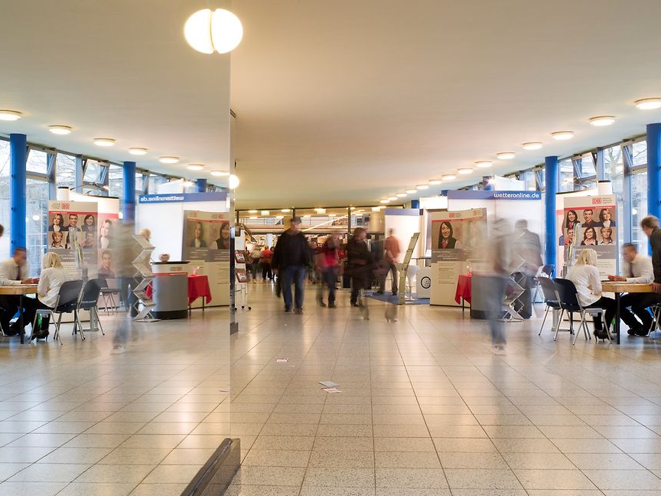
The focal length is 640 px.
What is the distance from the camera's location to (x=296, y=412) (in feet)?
15.4

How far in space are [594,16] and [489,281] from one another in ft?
11.8

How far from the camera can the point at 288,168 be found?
17154mm

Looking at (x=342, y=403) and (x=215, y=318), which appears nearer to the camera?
(x=215, y=318)

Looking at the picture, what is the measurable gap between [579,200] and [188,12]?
1039cm

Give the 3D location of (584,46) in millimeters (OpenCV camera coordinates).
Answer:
(2740, -2172, 6987)

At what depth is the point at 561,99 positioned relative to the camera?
378 inches

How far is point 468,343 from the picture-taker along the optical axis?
8521 millimetres

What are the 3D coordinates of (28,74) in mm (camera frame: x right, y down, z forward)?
(-863, -496, 1824)

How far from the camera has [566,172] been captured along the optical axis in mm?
16870

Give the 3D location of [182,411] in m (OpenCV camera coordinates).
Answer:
(-0.58, 0.64, 2.51)

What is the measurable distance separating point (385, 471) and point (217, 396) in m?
1.07

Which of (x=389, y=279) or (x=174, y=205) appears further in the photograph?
(x=389, y=279)

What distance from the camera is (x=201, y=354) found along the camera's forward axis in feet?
8.88

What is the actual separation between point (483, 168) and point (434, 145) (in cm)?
451

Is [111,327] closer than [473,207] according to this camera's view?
Yes

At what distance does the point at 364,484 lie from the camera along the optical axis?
10.5ft

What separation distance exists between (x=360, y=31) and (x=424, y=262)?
12.5 meters

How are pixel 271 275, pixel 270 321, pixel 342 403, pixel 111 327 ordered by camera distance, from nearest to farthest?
pixel 111 327 < pixel 342 403 < pixel 270 321 < pixel 271 275

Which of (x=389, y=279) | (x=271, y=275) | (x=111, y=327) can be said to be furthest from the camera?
(x=271, y=275)

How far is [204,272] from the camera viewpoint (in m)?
2.40

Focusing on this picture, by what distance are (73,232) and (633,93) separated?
942 cm

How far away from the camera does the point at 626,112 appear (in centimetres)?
1079
